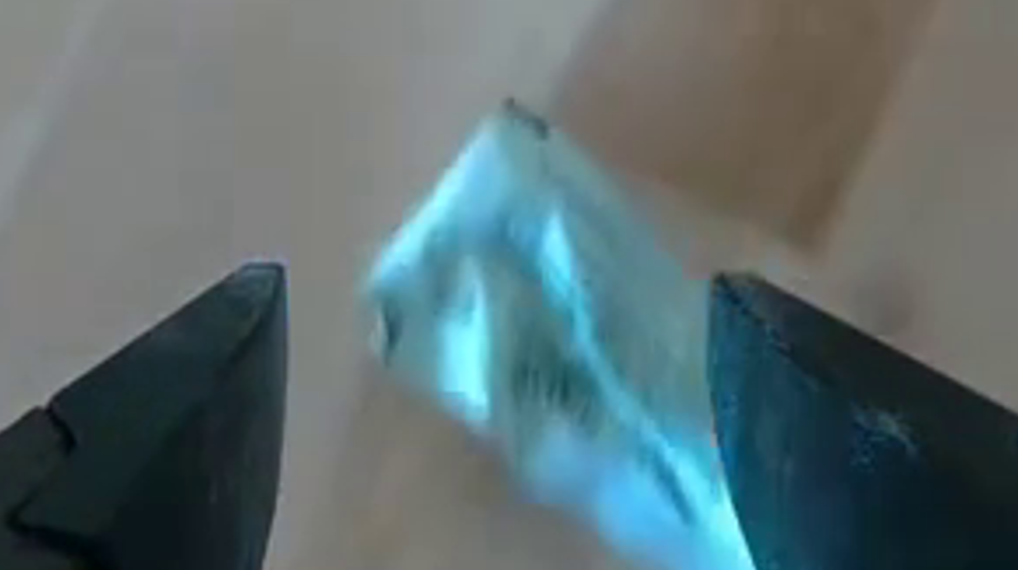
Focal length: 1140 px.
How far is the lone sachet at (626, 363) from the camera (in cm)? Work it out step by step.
True span ≈ 3.2 cm
Endpoints: (520, 481), (700, 282)
Apparent span = √((700 − 520)² + (481 − 282)²) = 268 px
Depth = focal length × true span ÷ apparent span = 1140 × 3.2 ÷ 268 = 13.6 cm
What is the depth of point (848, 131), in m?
0.141
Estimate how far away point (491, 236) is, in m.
0.131
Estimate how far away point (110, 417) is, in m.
0.075
